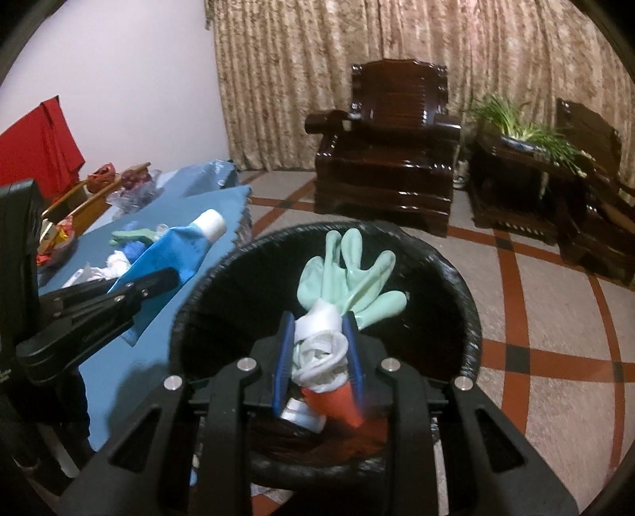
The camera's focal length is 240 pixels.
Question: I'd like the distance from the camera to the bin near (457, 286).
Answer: 240 millimetres

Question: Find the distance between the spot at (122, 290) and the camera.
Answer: 119 millimetres

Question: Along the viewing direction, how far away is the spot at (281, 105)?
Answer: 1945 millimetres

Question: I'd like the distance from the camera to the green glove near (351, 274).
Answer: 146 millimetres

